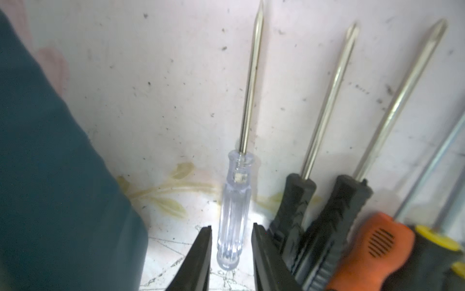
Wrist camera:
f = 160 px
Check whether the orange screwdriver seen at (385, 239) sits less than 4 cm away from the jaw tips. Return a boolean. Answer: false
